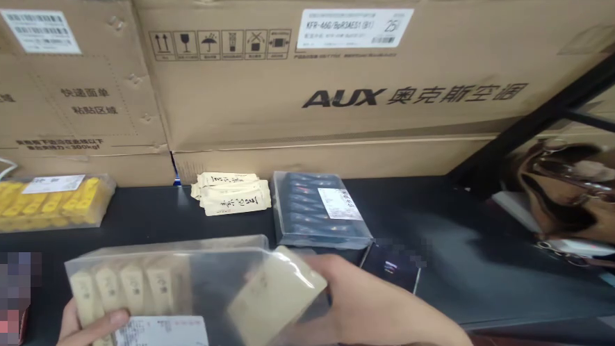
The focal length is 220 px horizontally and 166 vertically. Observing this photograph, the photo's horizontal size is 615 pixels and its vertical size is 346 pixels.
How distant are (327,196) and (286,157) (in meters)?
0.142

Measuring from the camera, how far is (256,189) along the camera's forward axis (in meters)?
0.440

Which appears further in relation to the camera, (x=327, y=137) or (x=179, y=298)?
(x=327, y=137)

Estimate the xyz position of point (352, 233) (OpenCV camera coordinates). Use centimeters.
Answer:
(7.0, 13.5, 40.5)

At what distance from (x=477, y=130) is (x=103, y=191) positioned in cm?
80.7

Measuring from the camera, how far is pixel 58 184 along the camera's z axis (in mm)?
299

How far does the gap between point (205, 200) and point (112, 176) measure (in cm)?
23.2

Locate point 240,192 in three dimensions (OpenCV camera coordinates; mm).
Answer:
(-129, 49, 423)

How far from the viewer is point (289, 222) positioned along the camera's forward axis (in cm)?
38.3

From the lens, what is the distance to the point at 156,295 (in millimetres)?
169

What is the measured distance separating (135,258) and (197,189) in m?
0.269

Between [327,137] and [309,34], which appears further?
[327,137]

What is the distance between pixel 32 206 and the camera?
248mm

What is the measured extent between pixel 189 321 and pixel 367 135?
0.500m

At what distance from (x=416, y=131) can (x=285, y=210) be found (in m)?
0.350

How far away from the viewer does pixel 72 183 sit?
31.2 centimetres

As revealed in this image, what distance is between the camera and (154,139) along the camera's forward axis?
34.7 cm

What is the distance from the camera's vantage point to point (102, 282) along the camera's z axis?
0.157 meters

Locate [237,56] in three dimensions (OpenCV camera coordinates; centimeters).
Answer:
(-9.4, -21.1, 30.6)

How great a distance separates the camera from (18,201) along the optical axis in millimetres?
247

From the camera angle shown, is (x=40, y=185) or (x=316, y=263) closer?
(x=316, y=263)
